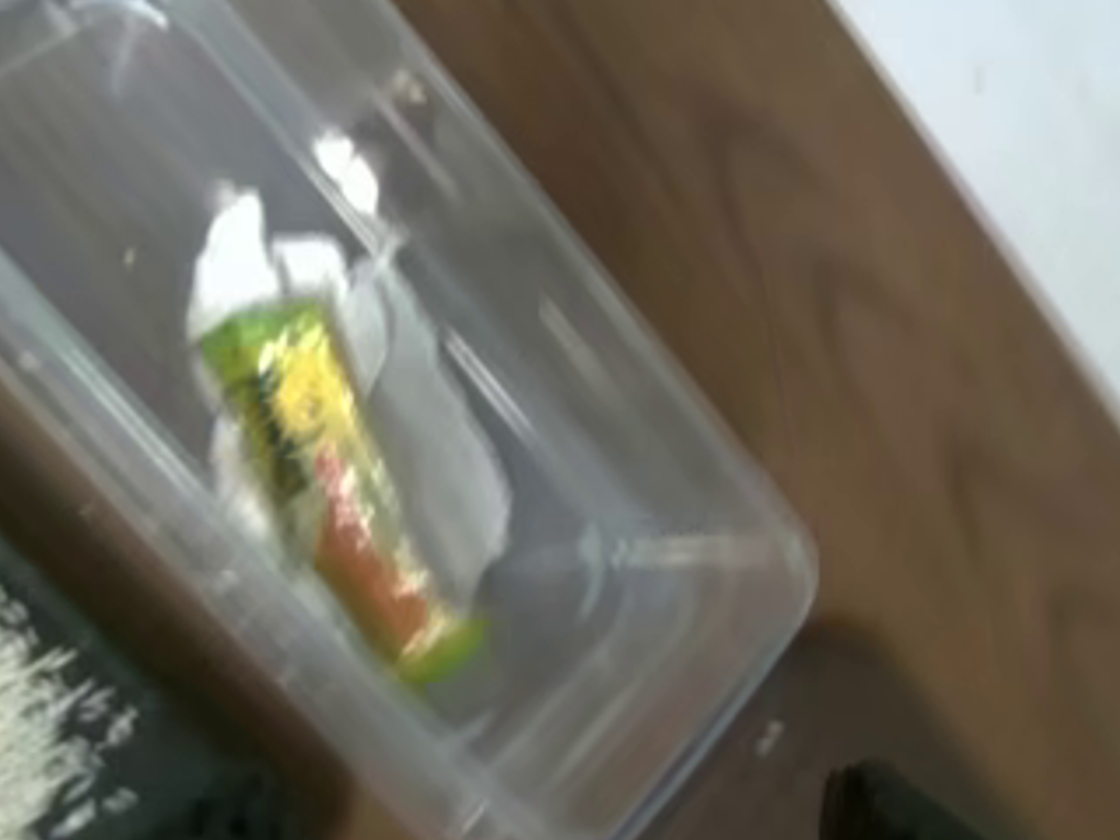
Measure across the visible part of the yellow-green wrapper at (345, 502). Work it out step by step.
Actual span ≈ 13.5 cm
Edges: (250, 310), (433, 680)
Apparent span = √((433 - 250)² + (680 - 310)²) = 413 px
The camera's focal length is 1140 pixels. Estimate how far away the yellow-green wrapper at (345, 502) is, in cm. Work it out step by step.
Distance = focal length × actual span / apparent span = 1140 × 13.5 / 413 = 37.3 cm
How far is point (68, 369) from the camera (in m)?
0.342
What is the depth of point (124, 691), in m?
0.367
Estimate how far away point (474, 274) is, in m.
0.410
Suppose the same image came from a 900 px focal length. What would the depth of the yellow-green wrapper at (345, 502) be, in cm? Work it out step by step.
Distance = focal length × actual span / apparent span = 900 × 13.5 / 413 = 29.4 cm
